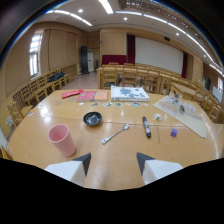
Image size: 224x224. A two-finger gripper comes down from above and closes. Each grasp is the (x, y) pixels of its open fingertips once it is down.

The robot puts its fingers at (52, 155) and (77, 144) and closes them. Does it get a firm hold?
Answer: No

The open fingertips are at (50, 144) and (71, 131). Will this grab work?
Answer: Yes

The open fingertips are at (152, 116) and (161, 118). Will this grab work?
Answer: Yes

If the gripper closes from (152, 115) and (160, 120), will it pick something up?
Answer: Yes

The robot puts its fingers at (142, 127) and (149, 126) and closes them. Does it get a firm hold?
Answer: Yes

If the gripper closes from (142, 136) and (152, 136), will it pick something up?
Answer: No

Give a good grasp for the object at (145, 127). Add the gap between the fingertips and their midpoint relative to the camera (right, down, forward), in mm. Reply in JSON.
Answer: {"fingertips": [[140, 128], [150, 126]], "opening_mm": 57, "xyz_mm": [162, 71, 394]}

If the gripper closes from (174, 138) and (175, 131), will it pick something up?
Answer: Yes

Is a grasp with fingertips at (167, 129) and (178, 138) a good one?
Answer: Yes

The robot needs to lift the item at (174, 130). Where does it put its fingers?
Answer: [[169, 131], [177, 135]]

